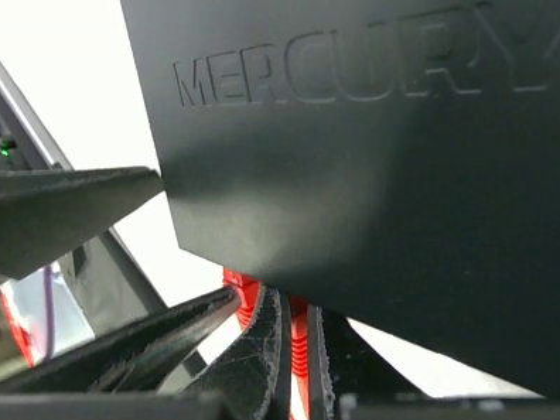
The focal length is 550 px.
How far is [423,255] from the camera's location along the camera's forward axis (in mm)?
91

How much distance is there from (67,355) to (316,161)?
7.0cm

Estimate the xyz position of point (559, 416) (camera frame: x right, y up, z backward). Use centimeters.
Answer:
(1.7, -1.2, -3.2)

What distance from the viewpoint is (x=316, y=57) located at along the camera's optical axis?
0.316 ft

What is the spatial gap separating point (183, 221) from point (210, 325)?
31 mm

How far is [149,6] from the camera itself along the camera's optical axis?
0.451ft

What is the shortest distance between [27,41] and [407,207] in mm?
330

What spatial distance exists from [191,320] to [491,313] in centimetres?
8.4

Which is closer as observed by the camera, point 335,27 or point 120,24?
point 335,27

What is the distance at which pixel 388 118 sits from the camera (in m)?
0.088

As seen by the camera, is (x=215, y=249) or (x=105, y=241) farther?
(x=105, y=241)

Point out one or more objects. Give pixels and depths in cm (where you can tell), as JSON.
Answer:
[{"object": "red plug", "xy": [304, 364]}, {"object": "flat matte-black box embossed MERCURY", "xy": [456, 102], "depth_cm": 7.7}]

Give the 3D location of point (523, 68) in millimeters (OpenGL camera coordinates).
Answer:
(31, 18, -68)

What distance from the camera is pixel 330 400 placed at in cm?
7.3

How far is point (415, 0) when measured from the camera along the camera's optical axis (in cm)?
7.7

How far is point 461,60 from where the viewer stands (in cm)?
7.4

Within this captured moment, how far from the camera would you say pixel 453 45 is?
0.075m

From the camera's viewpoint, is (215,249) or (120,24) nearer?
(215,249)
